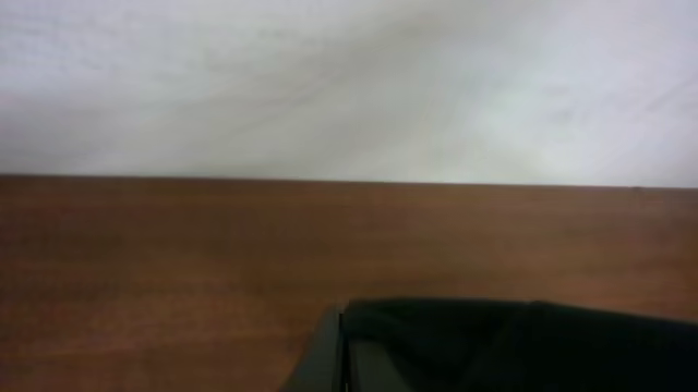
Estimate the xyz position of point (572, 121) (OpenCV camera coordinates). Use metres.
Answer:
(0.215, -0.073, 0.340)

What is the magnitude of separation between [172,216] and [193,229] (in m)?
0.022

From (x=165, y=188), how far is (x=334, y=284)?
0.565ft

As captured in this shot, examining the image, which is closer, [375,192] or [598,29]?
[598,29]

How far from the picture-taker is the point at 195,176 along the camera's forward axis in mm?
325

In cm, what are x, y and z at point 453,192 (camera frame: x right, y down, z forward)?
(11.1, -0.5, 38.0)

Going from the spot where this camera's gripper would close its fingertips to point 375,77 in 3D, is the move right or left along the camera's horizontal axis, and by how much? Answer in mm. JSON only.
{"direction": "right", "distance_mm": 21}

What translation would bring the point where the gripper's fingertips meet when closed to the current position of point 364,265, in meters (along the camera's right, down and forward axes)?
(0.014, 0.025, 0.208)

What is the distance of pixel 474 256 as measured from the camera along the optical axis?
333 millimetres

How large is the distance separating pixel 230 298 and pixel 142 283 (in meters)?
0.065

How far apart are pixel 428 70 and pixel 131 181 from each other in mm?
269

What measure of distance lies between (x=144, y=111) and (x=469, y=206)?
1.013ft

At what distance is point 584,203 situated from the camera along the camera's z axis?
16.25 inches

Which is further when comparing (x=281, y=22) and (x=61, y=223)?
(x=61, y=223)

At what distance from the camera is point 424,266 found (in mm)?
316

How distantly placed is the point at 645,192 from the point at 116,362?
1.922ft

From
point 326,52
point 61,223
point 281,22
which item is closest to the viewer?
point 281,22

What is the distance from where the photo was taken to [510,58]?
27.3 centimetres

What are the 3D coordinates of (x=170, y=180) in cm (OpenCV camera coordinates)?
(-16.2, -1.5, 32.0)

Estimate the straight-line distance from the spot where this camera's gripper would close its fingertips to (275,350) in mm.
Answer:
177

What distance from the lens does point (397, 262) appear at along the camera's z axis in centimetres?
31.2

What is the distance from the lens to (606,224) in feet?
1.301

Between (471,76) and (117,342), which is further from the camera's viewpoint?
(471,76)

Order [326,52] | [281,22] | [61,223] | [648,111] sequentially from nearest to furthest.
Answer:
[281,22] → [326,52] → [61,223] → [648,111]

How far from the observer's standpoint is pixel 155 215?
0.295 meters

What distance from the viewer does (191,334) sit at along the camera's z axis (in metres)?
0.243

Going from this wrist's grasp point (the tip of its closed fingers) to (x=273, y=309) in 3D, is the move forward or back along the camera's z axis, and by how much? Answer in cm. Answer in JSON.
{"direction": "forward", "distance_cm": 17.0}
